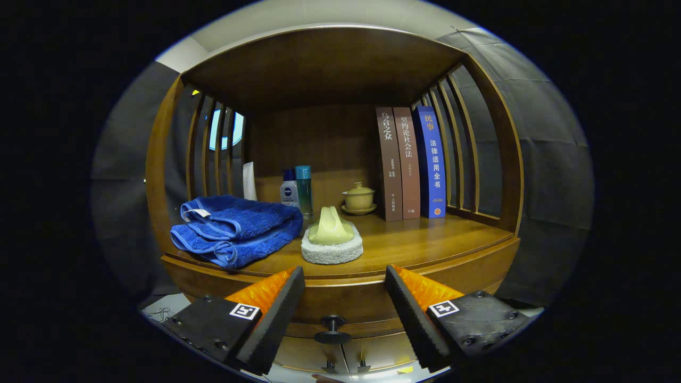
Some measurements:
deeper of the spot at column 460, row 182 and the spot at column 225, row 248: the spot at column 460, row 182
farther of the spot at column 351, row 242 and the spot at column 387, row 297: the spot at column 351, row 242
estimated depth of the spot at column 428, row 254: 6.6 inches
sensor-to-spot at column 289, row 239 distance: 9.6 inches
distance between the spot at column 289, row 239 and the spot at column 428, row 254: 7.5 inches
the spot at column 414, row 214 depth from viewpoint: 12.9 inches
